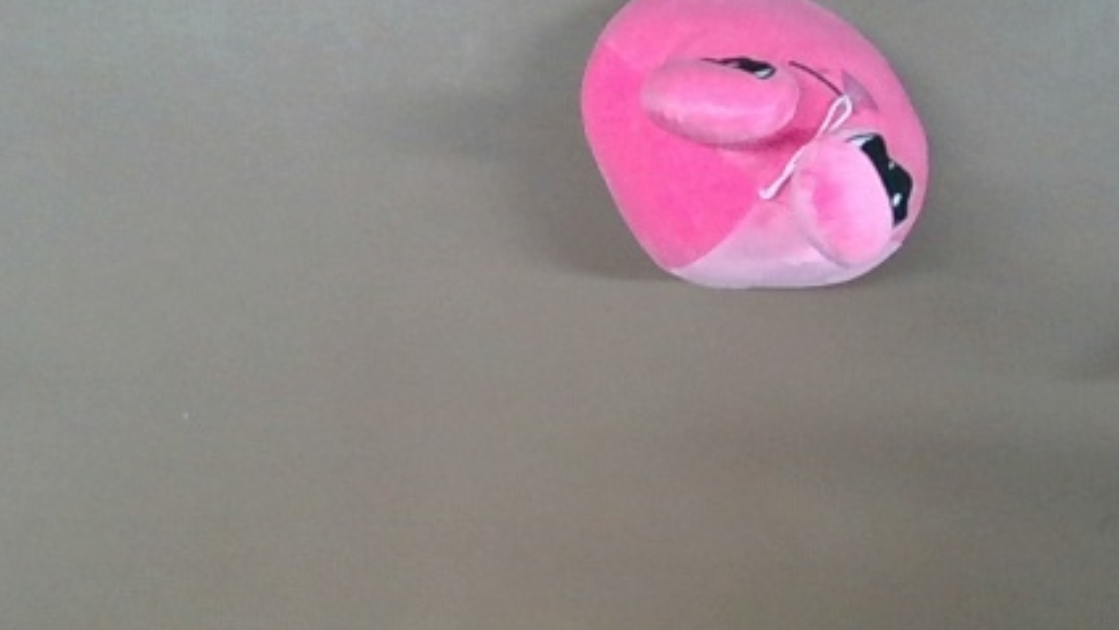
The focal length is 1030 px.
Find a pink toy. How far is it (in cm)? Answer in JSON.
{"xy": [755, 133], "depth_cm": 40.0}
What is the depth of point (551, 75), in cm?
58.4
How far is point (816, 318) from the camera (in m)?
0.609
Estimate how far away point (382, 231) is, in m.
0.612
